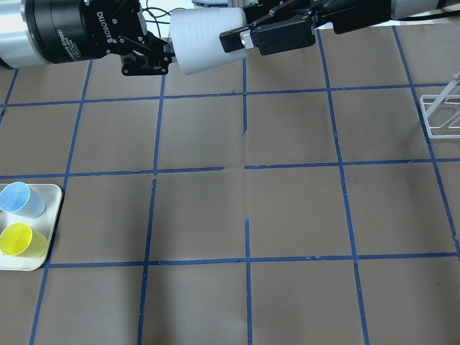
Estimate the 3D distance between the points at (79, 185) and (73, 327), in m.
0.345
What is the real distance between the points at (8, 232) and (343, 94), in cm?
92.6
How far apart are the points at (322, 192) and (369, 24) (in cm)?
53.0
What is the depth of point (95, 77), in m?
1.039
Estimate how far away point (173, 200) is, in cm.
85.9
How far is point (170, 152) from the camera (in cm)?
91.3
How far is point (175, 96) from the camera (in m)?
0.989
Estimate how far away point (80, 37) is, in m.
0.358
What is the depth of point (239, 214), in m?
0.832
